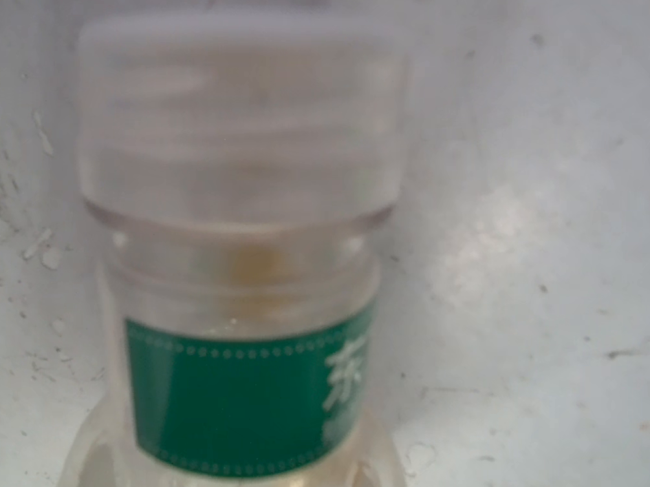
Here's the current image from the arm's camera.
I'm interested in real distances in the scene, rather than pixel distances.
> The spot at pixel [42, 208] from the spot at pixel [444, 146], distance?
The distance is about 8.7 centimeters.
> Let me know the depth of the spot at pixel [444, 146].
Roughly 8.9 centimeters.
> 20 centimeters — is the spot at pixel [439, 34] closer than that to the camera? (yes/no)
Yes
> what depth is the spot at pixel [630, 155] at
Approximately 9.0 centimeters.
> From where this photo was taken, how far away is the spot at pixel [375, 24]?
I'd estimate 8.2 centimeters.
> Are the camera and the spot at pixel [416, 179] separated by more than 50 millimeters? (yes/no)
Yes
